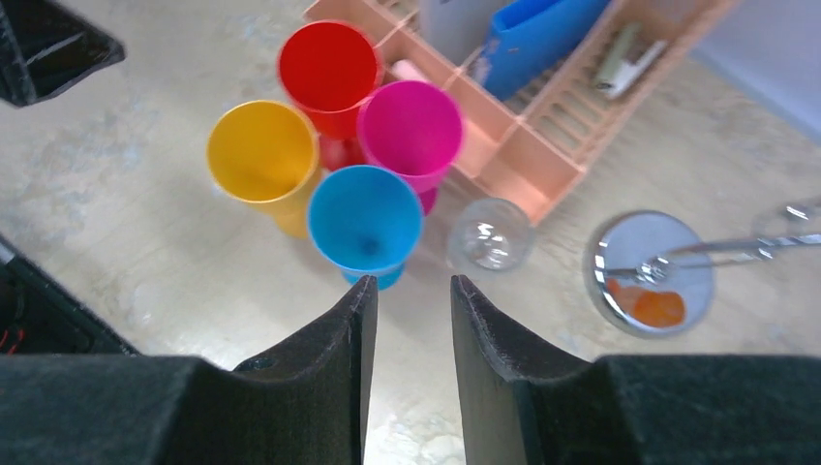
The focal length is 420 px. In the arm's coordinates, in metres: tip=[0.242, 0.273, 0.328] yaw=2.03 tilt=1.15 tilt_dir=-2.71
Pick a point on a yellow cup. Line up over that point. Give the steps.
Yellow cup: pixel (263, 154)
Where the gripper would land: (399, 326)
Error right in the image ≈ -0.125 m
Error up in the image ≈ 0.145 m
Image right, in the arm's axes = (cos(yaw), sin(yaw)) = (cos(2.03), sin(2.03)) = (-0.443, 0.896)
Image up, in the arm's axes = (-sin(yaw), cos(yaw)) = (-0.896, -0.443)
Move = error right * image right + error up * image up = -0.125 * (-0.443, 0.896) + 0.145 * (-0.896, -0.443) = (-0.075, -0.176) m
Goal = tip + move = (0.242, 0.273) + (-0.075, -0.176) = (0.167, 0.097) m
Length of the move = sqrt((-0.075)^2 + (-0.176)^2) = 0.191 m
Lined up already (within 0.02 m)? 0.191 >= 0.02, so no
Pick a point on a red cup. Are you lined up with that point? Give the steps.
Red cup: pixel (329, 63)
Where the gripper would land: (399, 326)
Error right in the image ≈ -0.066 m
Error up in the image ≈ 0.220 m
Image right, in the arm's axes = (cos(yaw), sin(yaw)) = (cos(2.03), sin(2.03)) = (-0.443, 0.896)
Image up, in the arm's axes = (-sin(yaw), cos(yaw)) = (-0.896, -0.443)
Move = error right * image right + error up * image up = -0.066 * (-0.443, 0.896) + 0.220 * (-0.896, -0.443) = (-0.168, -0.157) m
Goal = tip + move = (0.242, 0.273) + (-0.168, -0.157) = (0.074, 0.116) m
Length of the move = sqrt((-0.168)^2 + (-0.157)^2) = 0.230 m
Lined up (within 0.02 m)? 0.230 >= 0.02, so no
